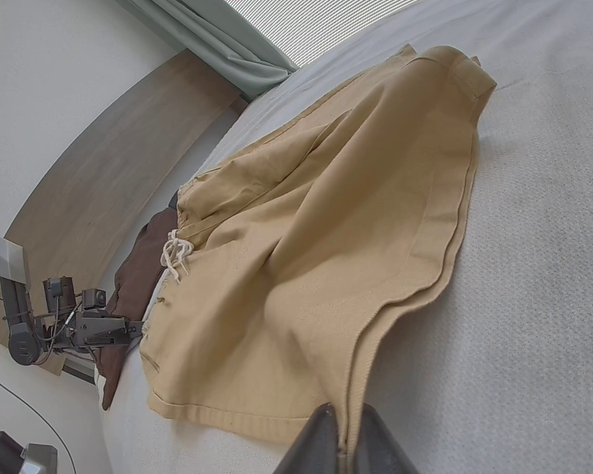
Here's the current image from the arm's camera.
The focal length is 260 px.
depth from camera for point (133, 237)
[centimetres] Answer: 92.0
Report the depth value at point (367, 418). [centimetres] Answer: 6.7
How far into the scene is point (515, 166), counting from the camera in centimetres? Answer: 9.6
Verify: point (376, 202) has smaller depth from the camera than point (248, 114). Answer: Yes.
